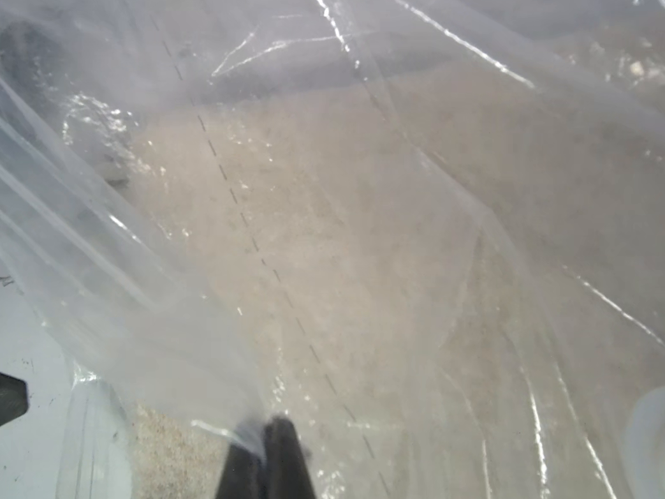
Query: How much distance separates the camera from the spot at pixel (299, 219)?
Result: The camera is 21.9 centimetres from the spot at pixel (299, 219).
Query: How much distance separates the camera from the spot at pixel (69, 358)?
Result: The camera is 30.3 centimetres from the spot at pixel (69, 358).
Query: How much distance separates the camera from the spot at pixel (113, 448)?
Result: The camera is 29.7 centimetres from the spot at pixel (113, 448).
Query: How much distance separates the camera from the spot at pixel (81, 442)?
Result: The camera is 30.0 centimetres from the spot at pixel (81, 442).
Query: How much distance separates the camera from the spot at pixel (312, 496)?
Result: The camera is 7.7 centimetres from the spot at pixel (312, 496).
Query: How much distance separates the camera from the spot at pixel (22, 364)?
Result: The camera is 31.4 centimetres from the spot at pixel (22, 364).
